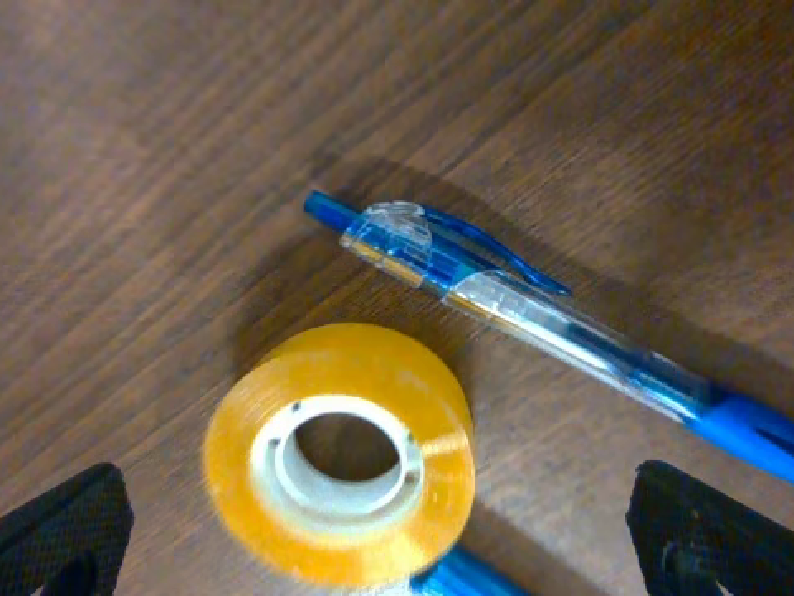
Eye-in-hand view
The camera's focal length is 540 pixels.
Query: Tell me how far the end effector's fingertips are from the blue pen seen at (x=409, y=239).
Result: 1.9 inches
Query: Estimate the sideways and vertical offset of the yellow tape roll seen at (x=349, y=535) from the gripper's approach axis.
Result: left by 0.3 inches / down by 0.9 inches
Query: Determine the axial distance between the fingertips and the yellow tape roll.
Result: 0.3 inches
